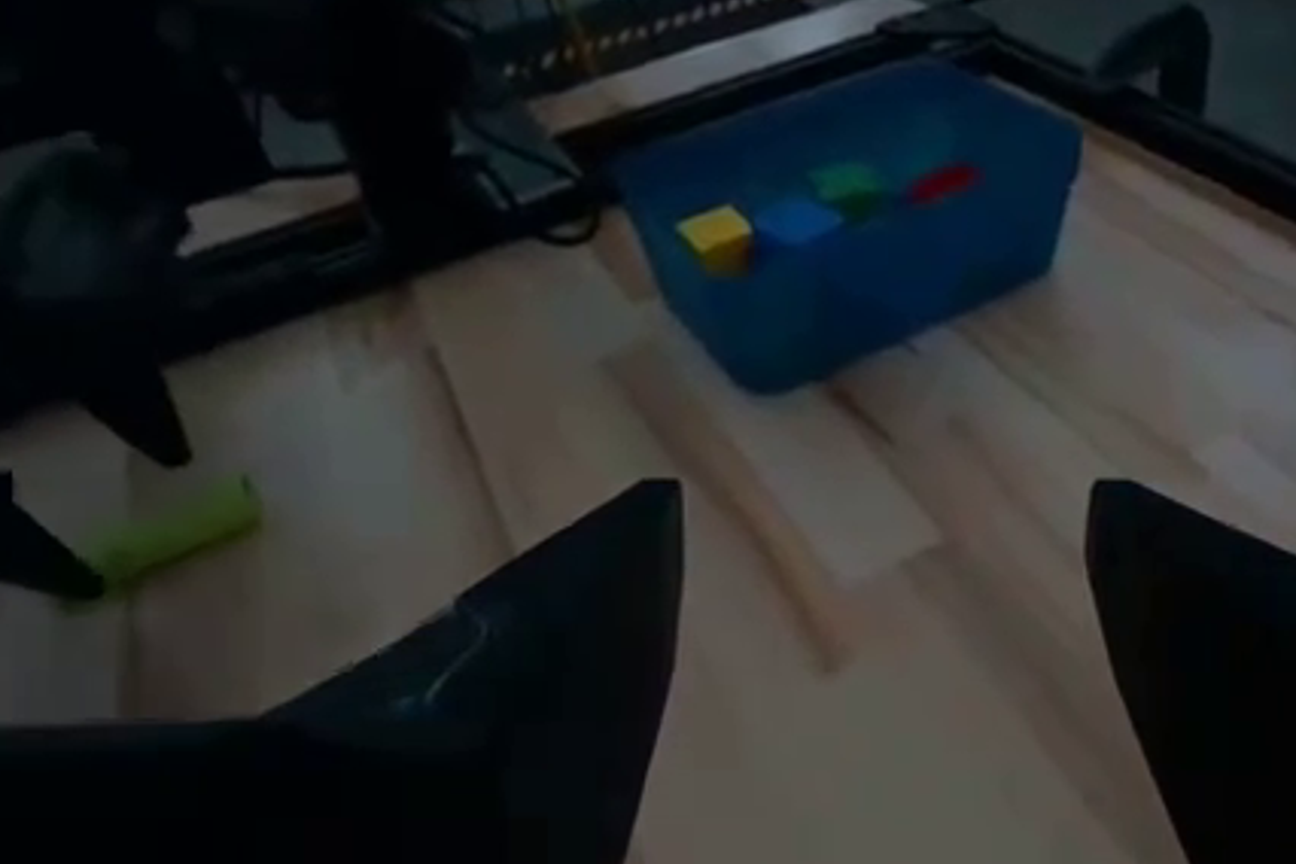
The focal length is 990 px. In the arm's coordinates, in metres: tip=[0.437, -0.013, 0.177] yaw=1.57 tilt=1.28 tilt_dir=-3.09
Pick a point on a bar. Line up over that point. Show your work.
Bar: at (165, 530)
Going straight down, the gripper lands: below the image
Error right in the image ≈ -0.285 m
Error up in the image ≈ 0.182 m
Image right, in the arm's axes = (cos(yaw), sin(yaw)) = (cos(1.57), sin(1.57)) = (0.001, 1.000)
Image up, in the arm's axes = (-sin(yaw), cos(yaw)) = (-1.000, 0.001)
Move = error right × image right + error up × image up = -0.285 × (0.001, 1.000) + 0.182 × (-1.000, 0.001) = (-0.182, -0.285) m
New position = tip + move = (0.437, -0.013) + (-0.182, -0.285) = (0.255, -0.298) m
Distance to move = √((-0.182)² + (-0.285)²) = 0.338 m
Lined up before the move (within 0.02 m)? 0.338 ≥ 0.02, so no
